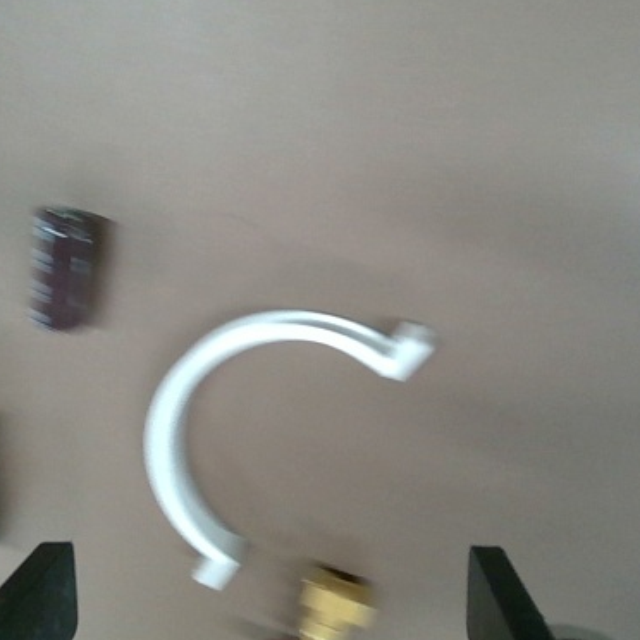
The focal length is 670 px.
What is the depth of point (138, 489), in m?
0.41
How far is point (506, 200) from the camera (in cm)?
33.5
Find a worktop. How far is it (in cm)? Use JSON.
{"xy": [530, 131], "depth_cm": 32.4}
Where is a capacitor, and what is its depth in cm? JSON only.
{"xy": [67, 269], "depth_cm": 34.7}
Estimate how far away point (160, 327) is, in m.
0.38
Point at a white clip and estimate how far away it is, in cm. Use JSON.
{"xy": [169, 427], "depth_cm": 37.4}
